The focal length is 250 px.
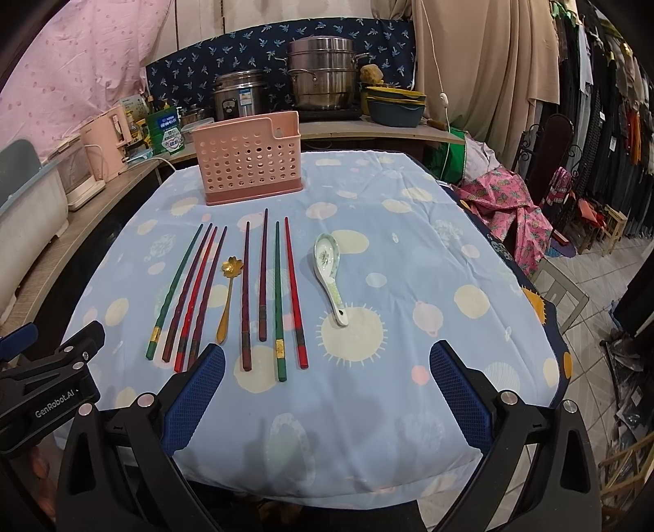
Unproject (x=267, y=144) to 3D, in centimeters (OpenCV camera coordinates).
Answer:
(-10.1, -21.7, 37.4)

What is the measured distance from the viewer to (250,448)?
15.9 centimetres

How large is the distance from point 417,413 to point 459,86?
1417mm

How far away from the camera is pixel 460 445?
153 mm

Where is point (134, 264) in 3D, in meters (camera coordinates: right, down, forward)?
(-0.305, -0.017, 0.313)

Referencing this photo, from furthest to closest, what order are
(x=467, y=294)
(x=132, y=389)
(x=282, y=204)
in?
(x=282, y=204) > (x=467, y=294) > (x=132, y=389)

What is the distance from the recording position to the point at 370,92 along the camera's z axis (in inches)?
29.60

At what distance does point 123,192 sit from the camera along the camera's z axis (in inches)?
18.34

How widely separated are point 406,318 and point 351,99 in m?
0.97

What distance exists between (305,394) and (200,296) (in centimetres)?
16.8

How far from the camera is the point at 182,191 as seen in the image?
1.553 feet

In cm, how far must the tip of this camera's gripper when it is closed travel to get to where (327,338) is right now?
10.7

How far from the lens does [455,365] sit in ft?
0.29

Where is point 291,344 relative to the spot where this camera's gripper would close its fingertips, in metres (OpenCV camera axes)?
(-0.036, 0.028, 0.100)

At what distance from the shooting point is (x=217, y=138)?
13.49 inches

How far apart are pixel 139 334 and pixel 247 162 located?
1.031ft

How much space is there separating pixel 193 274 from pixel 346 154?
494 mm

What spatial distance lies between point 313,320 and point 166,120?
0.89m

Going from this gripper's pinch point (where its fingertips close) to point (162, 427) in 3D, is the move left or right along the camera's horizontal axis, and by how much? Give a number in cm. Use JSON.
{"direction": "left", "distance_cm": 5.3}

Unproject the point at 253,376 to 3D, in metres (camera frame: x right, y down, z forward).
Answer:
(-0.067, 0.089, 0.205)

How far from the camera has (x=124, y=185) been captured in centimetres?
48.5

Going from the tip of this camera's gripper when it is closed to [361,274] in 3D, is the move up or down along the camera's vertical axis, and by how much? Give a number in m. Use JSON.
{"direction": "up", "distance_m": 0.037}

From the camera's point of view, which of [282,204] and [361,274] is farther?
[282,204]

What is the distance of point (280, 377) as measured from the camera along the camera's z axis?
0.659ft

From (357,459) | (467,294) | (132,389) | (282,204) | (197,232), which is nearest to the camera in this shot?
(357,459)

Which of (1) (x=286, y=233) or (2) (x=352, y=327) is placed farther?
(1) (x=286, y=233)
